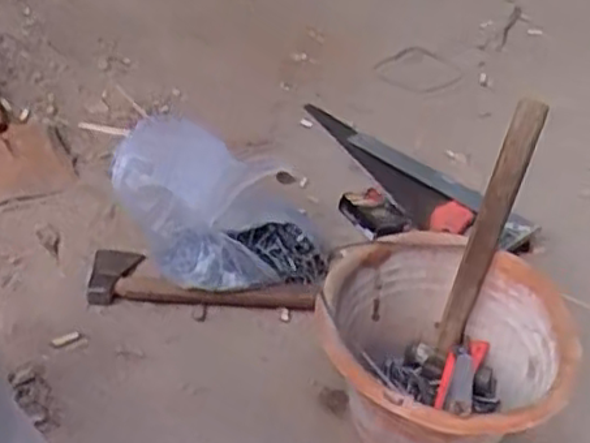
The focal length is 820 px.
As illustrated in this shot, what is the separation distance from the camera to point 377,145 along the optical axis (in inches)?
49.03

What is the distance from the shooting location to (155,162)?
3.328 ft

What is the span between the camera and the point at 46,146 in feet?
3.986

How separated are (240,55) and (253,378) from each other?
0.771 m

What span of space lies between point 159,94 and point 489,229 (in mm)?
713

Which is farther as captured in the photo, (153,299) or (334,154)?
(334,154)

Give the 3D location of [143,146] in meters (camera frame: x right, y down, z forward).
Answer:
(-0.185, -0.092, 1.011)

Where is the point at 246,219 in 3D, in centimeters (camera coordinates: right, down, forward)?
(-6.0, -0.2, 101.8)

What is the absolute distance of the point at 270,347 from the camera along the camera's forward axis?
964mm

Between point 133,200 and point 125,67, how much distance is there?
507 millimetres

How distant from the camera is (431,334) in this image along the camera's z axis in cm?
90.9

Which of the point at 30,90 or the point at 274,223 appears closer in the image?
the point at 274,223

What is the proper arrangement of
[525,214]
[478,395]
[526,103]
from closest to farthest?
[526,103]
[478,395]
[525,214]

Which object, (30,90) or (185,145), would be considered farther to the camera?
(30,90)

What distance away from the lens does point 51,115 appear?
1.278 metres

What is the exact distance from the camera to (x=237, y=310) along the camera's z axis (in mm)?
996

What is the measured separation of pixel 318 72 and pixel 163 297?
2.017 ft

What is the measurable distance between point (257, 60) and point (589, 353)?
815 millimetres

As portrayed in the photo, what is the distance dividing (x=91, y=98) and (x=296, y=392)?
66.7cm

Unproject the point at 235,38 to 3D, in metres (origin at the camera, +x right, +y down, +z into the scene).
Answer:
(-0.113, -0.345, 1.544)

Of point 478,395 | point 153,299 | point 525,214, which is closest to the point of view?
point 478,395

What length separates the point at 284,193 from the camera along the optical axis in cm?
116.9

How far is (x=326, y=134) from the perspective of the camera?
130.6 cm
